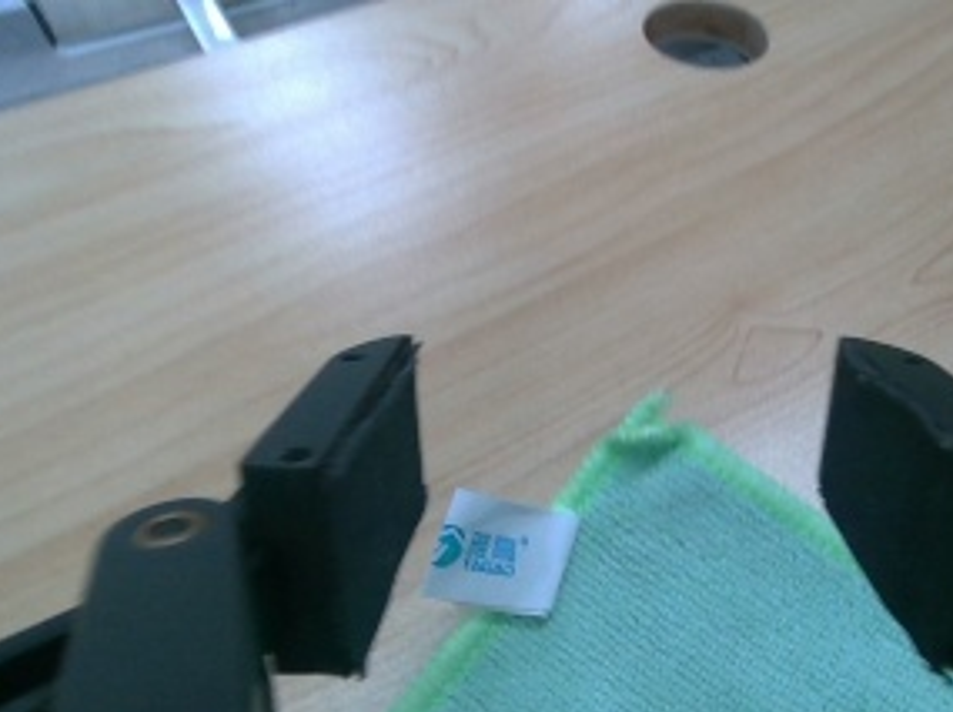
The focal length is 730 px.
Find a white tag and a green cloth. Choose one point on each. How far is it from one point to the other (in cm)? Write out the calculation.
White tag: pixel (506, 543), depth ≈ 16.2 cm
Green cloth: pixel (717, 676), depth ≈ 14.9 cm
Offset in the image plane ≈ 5.1 cm
Depth offset = 16.2 - 14.9 = 1.3 cm
Total distance = √(offset in the image plane² + depth offset²) = √(5.1² + 1.3²) = 5.3 cm
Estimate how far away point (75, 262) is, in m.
0.203
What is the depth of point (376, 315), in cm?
19.7
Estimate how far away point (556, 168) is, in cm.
23.3
